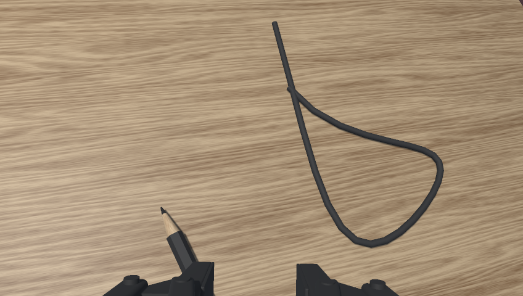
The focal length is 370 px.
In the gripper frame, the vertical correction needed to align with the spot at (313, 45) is 14.5 cm up.
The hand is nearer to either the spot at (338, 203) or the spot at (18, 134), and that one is the spot at (338, 203).
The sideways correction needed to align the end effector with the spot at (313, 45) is 5.0 cm right.
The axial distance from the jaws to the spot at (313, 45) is 18.1 cm.
